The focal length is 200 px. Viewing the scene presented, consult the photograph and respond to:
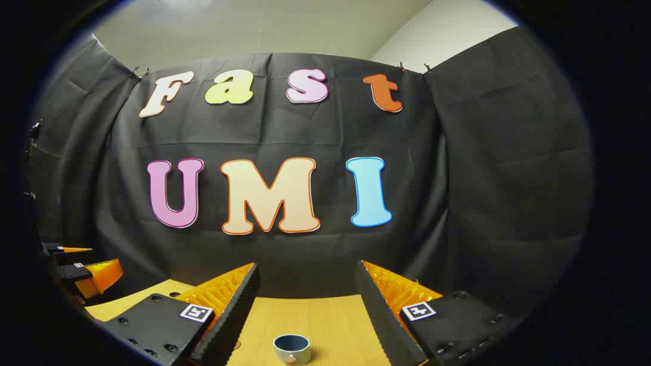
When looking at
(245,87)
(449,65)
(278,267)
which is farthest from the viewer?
(449,65)

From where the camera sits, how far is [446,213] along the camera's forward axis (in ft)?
2.541

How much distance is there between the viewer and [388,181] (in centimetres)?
74.9

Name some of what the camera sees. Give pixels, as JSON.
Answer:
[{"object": "blue cup", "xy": [293, 349]}]

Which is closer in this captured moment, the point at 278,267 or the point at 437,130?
the point at 278,267

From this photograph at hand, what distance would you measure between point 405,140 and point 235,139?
74.1cm

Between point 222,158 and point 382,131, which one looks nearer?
point 222,158

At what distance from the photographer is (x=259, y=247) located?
629 mm

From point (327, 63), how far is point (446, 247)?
3.971 ft

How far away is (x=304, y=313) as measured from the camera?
1.686 ft

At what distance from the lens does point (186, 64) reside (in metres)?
0.605

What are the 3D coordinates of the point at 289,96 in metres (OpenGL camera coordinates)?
(-0.153, 0.435, -0.754)

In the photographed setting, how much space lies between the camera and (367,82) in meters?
0.867

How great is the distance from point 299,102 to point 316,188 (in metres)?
0.429

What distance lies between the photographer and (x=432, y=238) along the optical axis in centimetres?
74.9

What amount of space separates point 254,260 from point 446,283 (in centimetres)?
87.5

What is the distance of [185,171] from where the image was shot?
23.45 inches

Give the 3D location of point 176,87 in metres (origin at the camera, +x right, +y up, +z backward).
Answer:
(-0.690, 0.514, -0.583)
